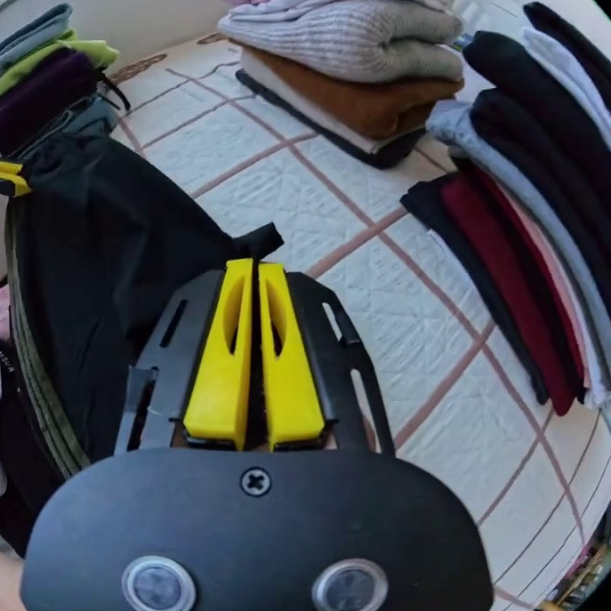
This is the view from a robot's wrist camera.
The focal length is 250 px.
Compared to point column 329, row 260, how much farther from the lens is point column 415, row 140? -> 5.6 cm
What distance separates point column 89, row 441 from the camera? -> 16.6 cm
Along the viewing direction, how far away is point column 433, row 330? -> 26.2 cm
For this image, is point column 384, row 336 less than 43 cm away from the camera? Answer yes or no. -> yes
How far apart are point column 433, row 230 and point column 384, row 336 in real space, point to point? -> 15.5 cm
